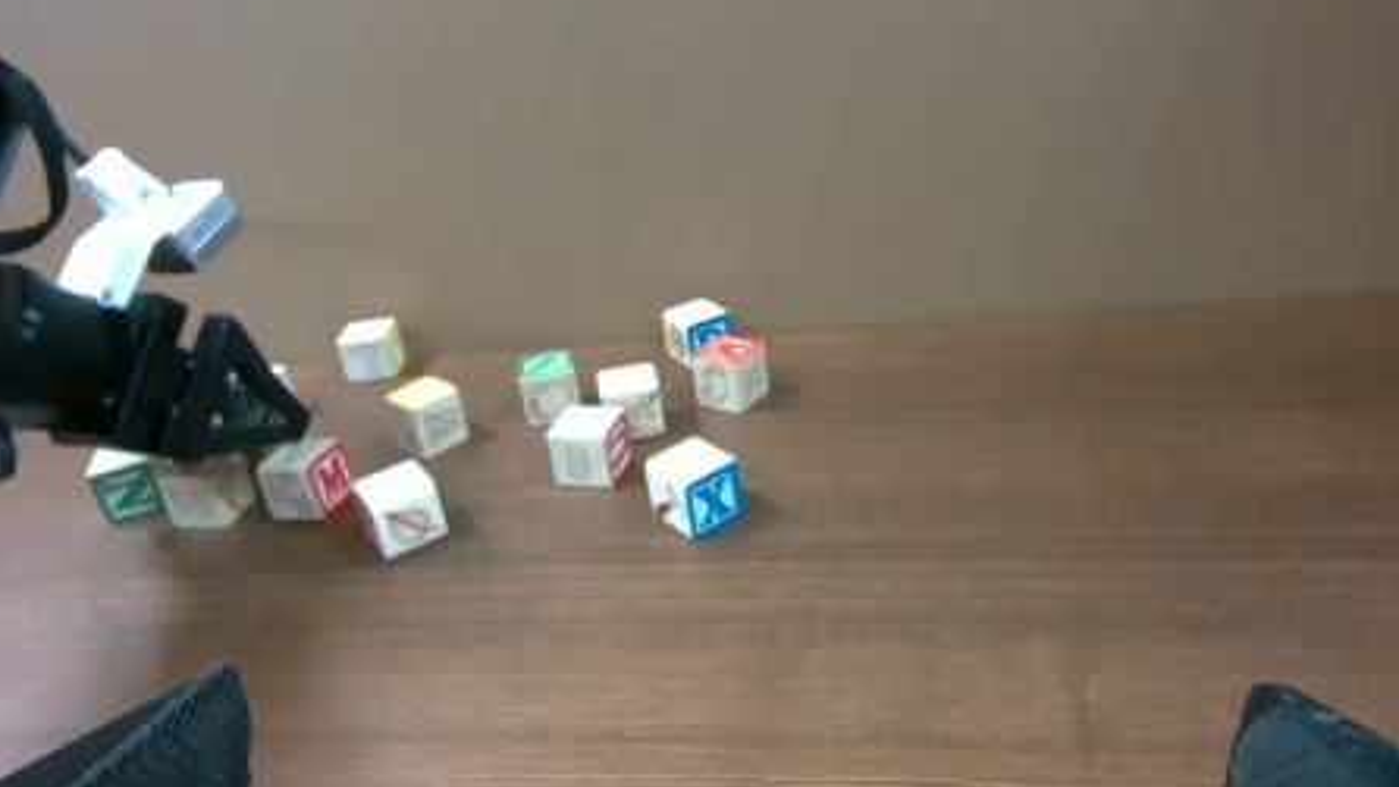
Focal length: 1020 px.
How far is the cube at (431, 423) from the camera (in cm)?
55.8
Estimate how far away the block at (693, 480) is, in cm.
45.2
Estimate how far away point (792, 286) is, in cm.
63.2
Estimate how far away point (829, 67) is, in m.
0.575
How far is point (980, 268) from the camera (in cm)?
61.8
